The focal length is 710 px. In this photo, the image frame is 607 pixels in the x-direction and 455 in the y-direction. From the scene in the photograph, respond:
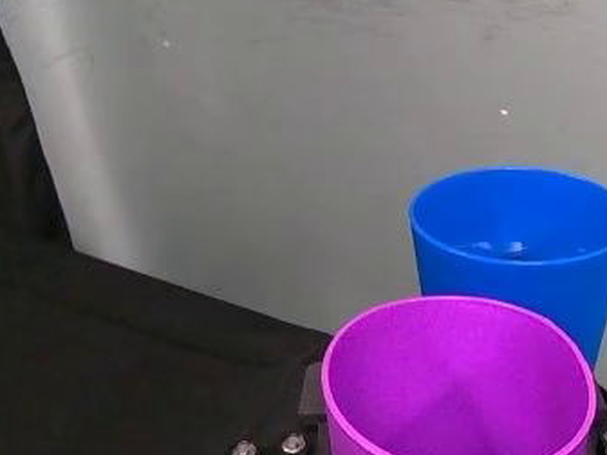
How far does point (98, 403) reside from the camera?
0.417 meters

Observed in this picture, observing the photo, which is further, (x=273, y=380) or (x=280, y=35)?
(x=280, y=35)

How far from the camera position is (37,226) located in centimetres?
93.5

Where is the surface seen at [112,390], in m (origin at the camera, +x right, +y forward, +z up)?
(-0.105, 0.424, -0.090)

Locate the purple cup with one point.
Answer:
(450, 425)

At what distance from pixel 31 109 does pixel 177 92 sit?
23.1cm

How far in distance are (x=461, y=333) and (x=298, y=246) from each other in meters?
0.712

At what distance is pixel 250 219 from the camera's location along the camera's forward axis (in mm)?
890

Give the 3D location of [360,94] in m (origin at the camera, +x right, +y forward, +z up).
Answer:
(0.057, 0.705, 0.133)

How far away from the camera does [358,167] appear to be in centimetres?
75.2

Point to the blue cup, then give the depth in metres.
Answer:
(521, 244), 0.226 metres

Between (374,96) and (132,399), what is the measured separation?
39.6 centimetres

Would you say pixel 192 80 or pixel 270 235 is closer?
pixel 192 80

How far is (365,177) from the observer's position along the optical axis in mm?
754

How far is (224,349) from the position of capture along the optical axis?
1.450ft

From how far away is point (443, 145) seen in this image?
679 mm

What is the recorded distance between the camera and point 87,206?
104.6cm

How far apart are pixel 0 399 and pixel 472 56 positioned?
1.458 ft

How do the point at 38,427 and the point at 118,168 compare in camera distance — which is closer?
the point at 38,427
